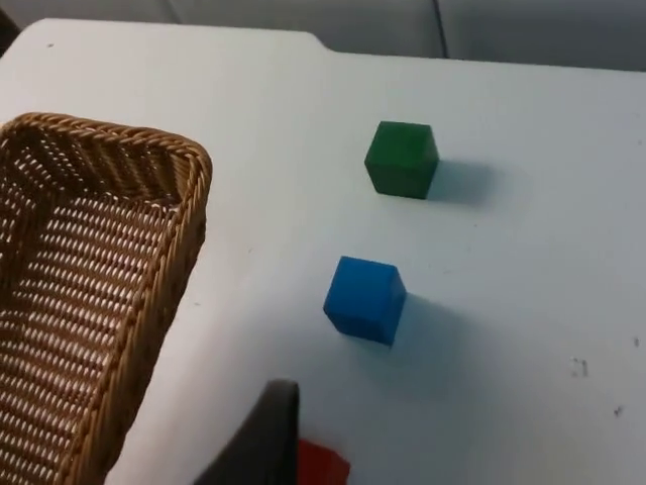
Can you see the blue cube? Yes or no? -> Yes.
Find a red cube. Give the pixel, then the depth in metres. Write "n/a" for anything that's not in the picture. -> [323, 468], 0.421 meters
